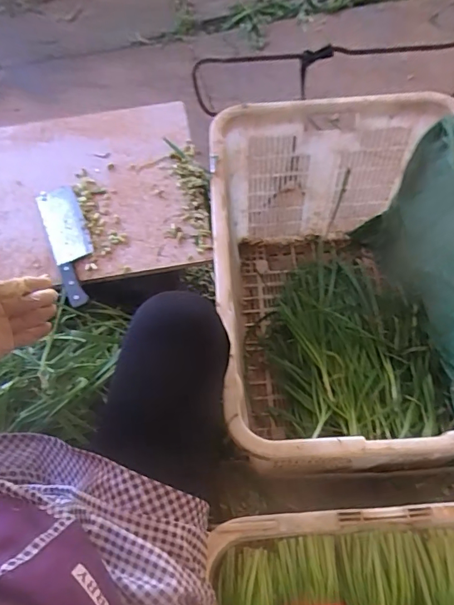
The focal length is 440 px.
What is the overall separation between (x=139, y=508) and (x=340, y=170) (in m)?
0.88

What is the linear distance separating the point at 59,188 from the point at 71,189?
0.02m

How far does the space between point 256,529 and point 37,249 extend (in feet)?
1.93

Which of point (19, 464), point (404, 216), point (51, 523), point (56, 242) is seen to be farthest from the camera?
point (404, 216)

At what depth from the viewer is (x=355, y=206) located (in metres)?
1.14

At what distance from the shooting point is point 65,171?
2.927 ft

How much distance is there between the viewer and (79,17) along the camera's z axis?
70.98 inches

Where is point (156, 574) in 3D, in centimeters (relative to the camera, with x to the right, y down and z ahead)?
(-6.7, 25.9, 38.1)

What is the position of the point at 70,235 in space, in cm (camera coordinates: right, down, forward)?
(-27.0, -10.4, 80.0)

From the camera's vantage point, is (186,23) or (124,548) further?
(186,23)

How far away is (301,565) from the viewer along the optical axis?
501 mm

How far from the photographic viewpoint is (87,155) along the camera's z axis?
91.4 cm

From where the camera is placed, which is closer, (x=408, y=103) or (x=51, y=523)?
(x=51, y=523)

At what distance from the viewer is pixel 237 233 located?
1178mm

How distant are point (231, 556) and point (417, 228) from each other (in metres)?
0.76

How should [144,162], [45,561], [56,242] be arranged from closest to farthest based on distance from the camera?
[45,561] → [56,242] → [144,162]

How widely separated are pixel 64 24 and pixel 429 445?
74.32 inches

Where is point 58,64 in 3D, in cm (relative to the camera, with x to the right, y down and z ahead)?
(-55.7, -75.5, 161.8)

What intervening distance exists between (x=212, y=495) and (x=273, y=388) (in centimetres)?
26.8

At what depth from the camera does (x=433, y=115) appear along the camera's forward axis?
95.5cm

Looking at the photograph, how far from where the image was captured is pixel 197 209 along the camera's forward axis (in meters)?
0.84

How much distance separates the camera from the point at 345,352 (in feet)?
3.02

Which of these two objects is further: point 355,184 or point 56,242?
point 355,184
